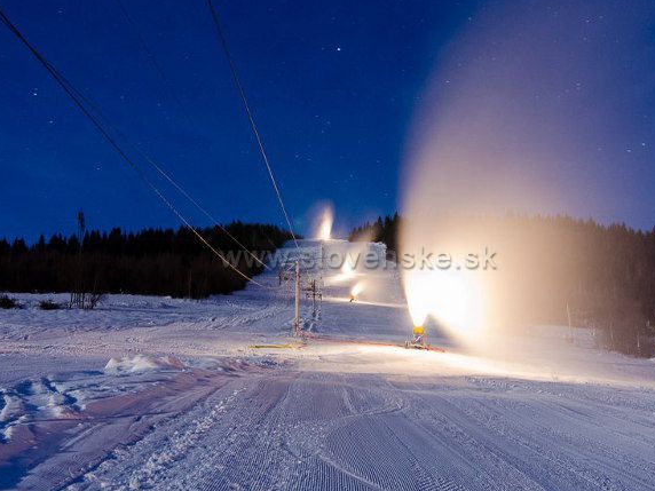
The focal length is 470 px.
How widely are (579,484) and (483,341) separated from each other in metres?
31.1

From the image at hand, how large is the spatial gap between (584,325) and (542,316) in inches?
276

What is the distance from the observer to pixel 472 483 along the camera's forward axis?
353cm

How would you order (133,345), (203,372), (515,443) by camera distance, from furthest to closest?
(133,345) > (203,372) > (515,443)

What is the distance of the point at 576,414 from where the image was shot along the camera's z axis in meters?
6.80

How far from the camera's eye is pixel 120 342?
21.7 m

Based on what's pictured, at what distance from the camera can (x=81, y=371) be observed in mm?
9655

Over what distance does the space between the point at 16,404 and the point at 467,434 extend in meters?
5.58

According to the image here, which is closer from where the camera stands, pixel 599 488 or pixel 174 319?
pixel 599 488

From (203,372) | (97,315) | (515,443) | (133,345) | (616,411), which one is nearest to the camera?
(515,443)

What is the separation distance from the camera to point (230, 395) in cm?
757

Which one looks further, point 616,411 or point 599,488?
point 616,411

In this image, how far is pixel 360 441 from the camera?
4851mm

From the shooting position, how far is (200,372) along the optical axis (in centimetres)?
1000

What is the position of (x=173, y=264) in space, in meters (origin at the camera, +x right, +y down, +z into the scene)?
(-23.65, 3.37, 74.34)

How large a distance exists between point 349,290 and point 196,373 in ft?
186

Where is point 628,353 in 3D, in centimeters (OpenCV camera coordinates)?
(2651, 958, 3907)

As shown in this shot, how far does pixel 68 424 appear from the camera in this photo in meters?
5.10

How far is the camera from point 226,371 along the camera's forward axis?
10.8 m

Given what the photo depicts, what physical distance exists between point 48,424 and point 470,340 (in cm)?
3111

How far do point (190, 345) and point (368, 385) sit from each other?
13.8m

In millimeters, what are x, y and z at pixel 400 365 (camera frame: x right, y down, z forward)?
(2575, 4279, 16091)

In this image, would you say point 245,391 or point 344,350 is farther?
point 344,350
